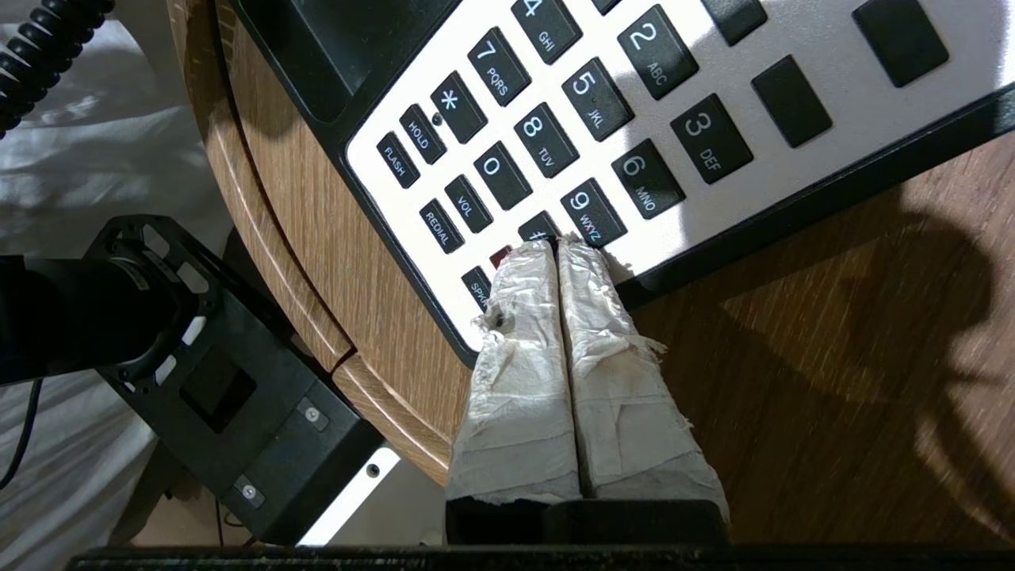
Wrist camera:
A horizontal line sweeps up the photo from the bottom edge. Which of the keypad or the small black key @ [653, 46] does it touch first?

the keypad

With a dark bar growing down from the image's top, would the small black key @ [653, 46] stay uncovered longer than the keypad?

no

